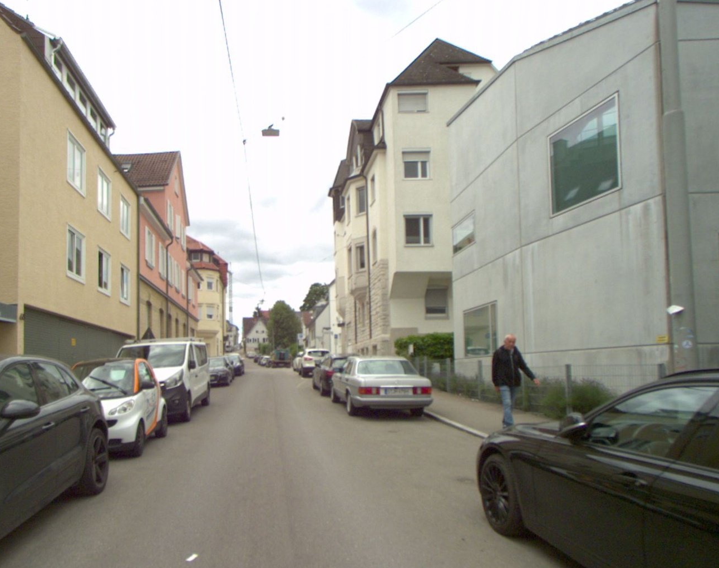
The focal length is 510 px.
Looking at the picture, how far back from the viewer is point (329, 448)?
8.34 m

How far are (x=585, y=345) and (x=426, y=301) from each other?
14.2 m

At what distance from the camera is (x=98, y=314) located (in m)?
15.6

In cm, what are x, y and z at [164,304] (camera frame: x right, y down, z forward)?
(-1062, 99, 2598)

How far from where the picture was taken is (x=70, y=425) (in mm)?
4467

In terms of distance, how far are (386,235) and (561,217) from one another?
1362cm

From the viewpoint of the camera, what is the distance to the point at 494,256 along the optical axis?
1691cm

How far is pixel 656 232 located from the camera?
1152 cm

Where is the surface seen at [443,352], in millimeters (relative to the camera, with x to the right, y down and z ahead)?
(3294, 2966, 22241)

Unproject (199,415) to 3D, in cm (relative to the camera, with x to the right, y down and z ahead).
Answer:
(-433, 351, 1276)

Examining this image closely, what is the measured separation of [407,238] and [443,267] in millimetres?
2164

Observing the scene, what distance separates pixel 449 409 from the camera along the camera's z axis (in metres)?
13.6

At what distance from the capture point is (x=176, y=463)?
23.4 ft

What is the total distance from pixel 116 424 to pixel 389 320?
20213 mm

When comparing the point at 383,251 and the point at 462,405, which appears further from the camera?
the point at 383,251

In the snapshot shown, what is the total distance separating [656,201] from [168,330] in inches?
889

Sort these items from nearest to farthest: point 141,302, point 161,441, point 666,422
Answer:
point 666,422 → point 161,441 → point 141,302

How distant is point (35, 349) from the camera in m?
11.4

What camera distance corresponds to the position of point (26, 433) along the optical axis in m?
3.17

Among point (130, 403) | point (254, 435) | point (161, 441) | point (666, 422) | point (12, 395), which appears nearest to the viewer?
point (666, 422)

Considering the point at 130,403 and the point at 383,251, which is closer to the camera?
the point at 130,403

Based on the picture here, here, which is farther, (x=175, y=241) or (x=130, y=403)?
(x=175, y=241)

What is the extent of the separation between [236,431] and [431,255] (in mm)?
17024
